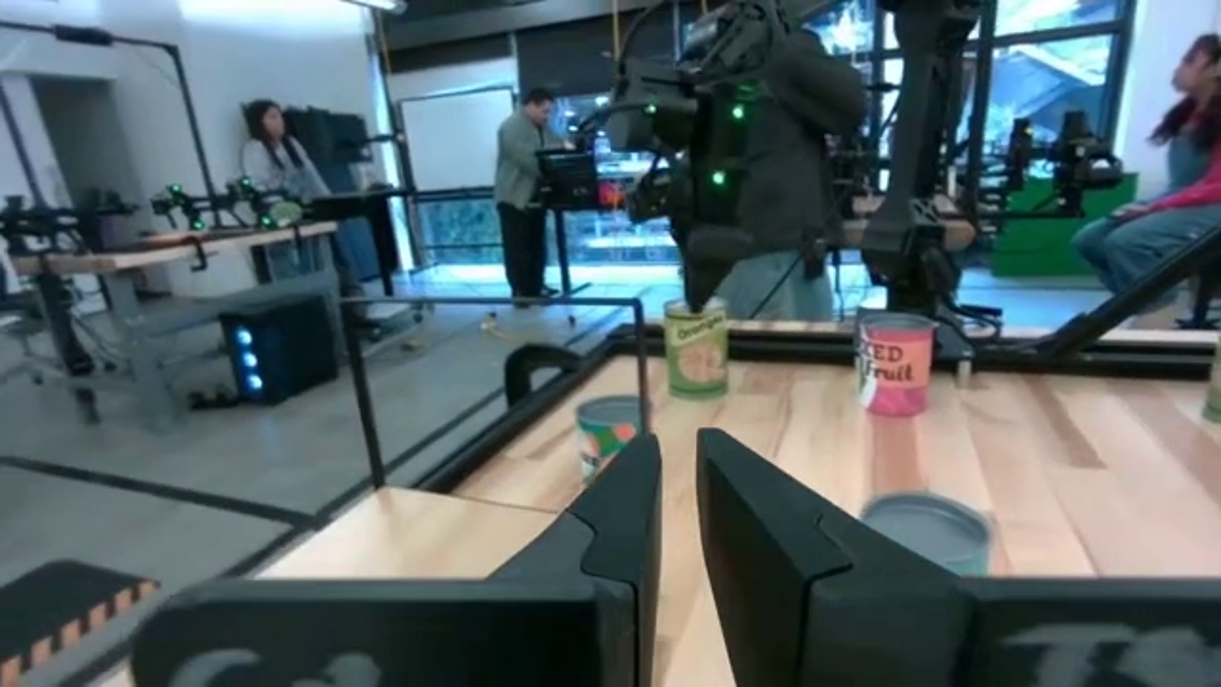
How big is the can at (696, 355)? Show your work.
True size ~ 9.0 cm
Opposite edges: (696, 313), (696, 397)
Size in the image = 397 - 313 = 84 px
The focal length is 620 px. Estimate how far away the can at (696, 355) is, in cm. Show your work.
Distance = focal length * true size / size in the image = 620 * 9.0 / 84 = 66.4 cm
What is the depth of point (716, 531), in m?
0.09
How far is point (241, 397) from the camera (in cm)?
337.5
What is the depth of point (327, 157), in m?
4.56
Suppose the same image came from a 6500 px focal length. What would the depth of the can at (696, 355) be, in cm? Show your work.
Distance = focal length * true size / size in the image = 6500 * 9.0 / 84 = 696.4 cm
